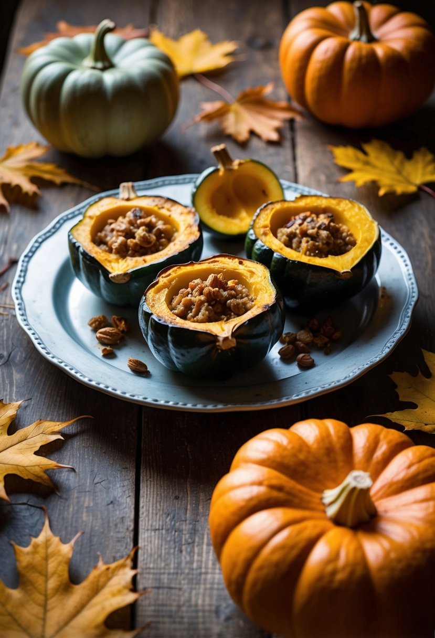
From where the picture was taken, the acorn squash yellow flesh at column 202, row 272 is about 86.2 centimetres away.
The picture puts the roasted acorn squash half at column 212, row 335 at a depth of 80.4 centimetres.
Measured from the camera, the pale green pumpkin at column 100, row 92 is 107.6 centimetres away.
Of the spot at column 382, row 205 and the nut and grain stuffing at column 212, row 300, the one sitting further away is the spot at column 382, row 205.
